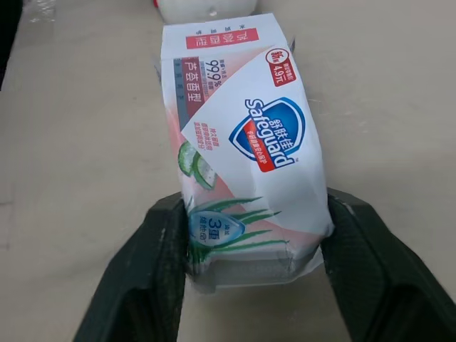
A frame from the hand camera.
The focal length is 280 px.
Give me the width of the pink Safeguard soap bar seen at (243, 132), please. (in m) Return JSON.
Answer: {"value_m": 0.049}
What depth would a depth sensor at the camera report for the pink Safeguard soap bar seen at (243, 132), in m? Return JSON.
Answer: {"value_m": 0.097}
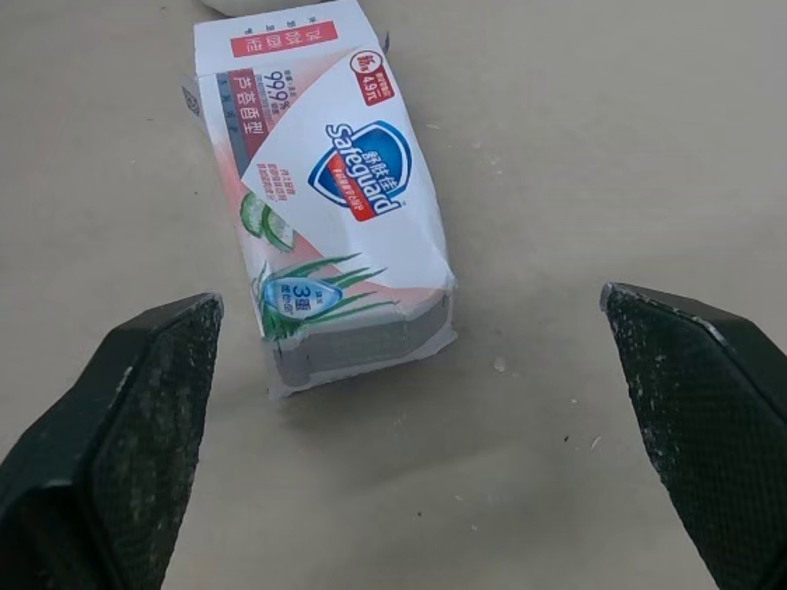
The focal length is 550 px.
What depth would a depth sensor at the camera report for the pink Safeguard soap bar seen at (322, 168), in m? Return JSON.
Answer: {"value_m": 0.148}
